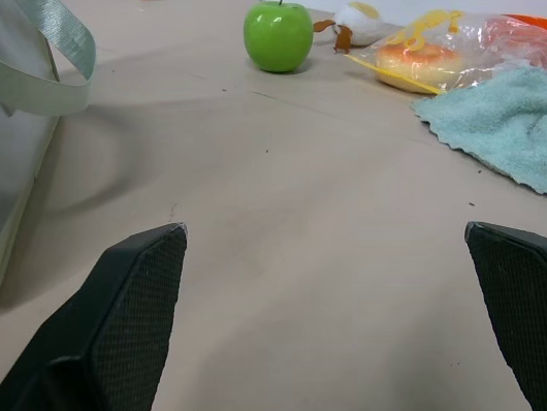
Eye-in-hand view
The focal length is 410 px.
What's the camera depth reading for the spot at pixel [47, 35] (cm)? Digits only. 24.2
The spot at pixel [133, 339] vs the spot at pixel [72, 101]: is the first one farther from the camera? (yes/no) no
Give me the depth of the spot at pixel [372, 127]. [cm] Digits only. 33.4
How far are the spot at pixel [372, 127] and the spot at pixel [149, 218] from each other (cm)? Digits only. 20.0
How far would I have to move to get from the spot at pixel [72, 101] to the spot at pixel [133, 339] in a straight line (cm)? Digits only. 17.5
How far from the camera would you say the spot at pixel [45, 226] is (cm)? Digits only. 21.1
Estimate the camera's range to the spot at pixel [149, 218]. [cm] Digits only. 22.0
